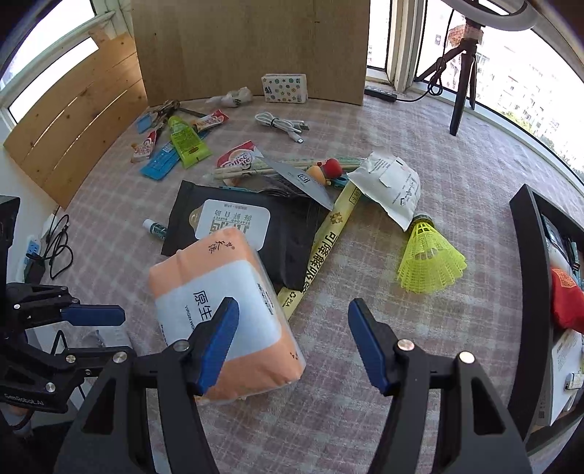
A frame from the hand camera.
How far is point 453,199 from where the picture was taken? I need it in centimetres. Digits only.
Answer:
22.2
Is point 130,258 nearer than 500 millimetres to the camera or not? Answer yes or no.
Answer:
yes
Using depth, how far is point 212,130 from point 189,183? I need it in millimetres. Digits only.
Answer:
163
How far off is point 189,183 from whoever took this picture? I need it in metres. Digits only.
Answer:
0.217
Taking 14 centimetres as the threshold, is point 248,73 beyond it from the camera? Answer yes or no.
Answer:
yes
